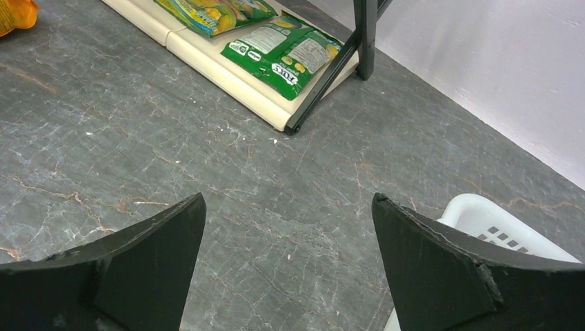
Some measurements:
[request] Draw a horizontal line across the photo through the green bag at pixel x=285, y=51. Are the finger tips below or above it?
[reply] Below
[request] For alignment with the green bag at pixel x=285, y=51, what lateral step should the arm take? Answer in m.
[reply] Left 0.007m
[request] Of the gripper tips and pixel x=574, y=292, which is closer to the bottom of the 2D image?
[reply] Pixel x=574, y=292
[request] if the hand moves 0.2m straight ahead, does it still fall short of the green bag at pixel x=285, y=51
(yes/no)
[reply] Yes
